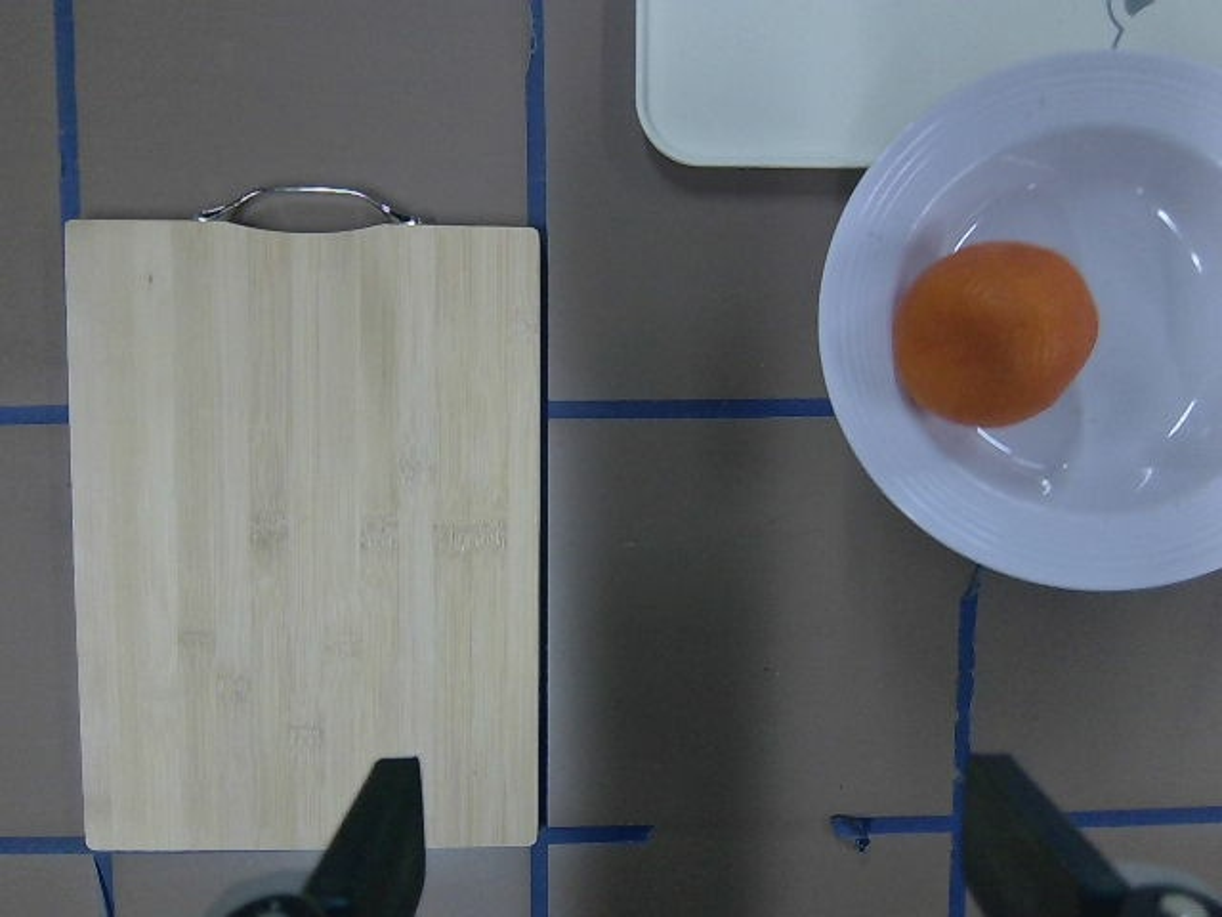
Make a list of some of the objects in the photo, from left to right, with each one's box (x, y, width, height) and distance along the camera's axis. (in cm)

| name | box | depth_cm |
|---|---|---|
| wooden cutting board | [67, 220, 473, 630] | 45.2 |
| white tray | [636, 0, 586, 168] | 46.1 |
| white plate | [819, 52, 403, 538] | 43.7 |
| orange fruit | [894, 241, 204, 185] | 39.3 |

